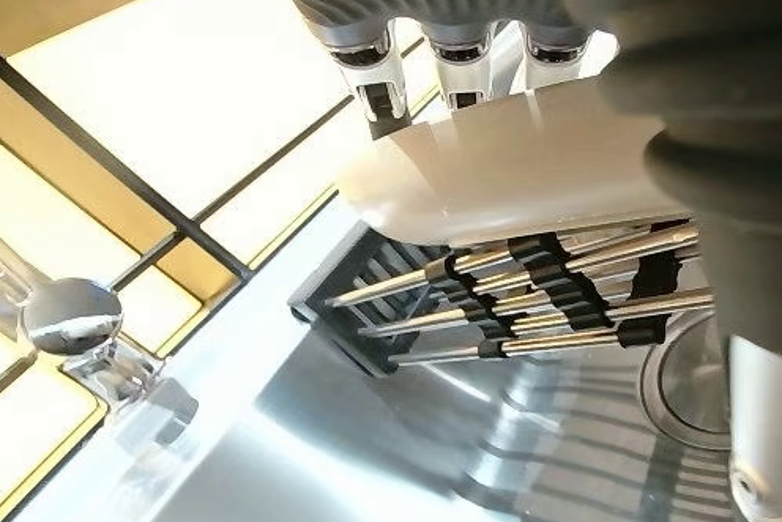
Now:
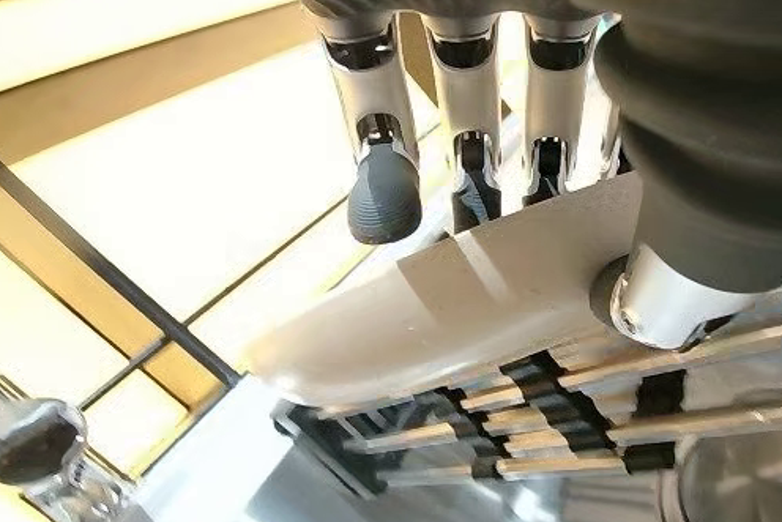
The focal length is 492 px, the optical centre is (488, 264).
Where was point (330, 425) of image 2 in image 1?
[344, 311]
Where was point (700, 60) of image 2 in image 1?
on the gripper
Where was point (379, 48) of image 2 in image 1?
on the gripper
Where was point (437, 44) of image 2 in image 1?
on the gripper
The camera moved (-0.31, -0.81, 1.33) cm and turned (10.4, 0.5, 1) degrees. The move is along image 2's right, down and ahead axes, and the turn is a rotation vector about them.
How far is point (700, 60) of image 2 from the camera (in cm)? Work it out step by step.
In image 1: it moves with the camera, so can't triangulate
Depth ≈ 5.5 cm
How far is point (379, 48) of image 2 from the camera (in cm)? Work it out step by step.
In image 1: it moves with the camera, so can't triangulate
Depth ≈ 12.0 cm
